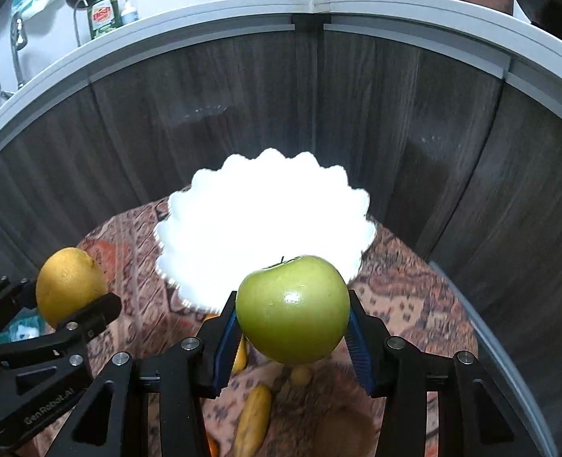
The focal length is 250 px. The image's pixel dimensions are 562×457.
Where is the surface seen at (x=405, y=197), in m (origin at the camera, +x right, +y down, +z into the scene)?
(0.204, -0.051, 0.368)

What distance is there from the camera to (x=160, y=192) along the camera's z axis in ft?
1.637

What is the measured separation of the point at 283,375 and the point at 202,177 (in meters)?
0.308

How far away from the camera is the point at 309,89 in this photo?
486 mm

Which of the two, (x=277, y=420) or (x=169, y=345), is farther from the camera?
(x=169, y=345)

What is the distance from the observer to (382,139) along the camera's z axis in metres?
0.365

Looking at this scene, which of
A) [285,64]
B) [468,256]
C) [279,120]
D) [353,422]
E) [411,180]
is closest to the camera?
[353,422]

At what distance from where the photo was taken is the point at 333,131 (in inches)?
19.35

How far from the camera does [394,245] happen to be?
337 millimetres

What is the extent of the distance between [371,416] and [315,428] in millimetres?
60

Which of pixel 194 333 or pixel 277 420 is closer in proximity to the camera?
pixel 277 420

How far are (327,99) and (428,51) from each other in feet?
0.901

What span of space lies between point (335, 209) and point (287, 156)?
29.3 centimetres

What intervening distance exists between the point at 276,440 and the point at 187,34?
0.586m

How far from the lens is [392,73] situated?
0.279 metres

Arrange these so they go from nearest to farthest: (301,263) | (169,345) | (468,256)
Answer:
(301,263) < (169,345) < (468,256)

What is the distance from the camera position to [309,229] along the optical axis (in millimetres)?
357

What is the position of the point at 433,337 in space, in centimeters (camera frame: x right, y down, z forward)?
(18.3, 13.2, 23.4)

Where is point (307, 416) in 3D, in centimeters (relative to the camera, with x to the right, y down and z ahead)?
(2.5, 19.3, 19.8)

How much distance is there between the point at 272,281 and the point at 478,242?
1.052ft

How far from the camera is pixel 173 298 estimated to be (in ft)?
0.998

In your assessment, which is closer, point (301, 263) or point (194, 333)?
point (301, 263)

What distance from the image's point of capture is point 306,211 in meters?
0.376
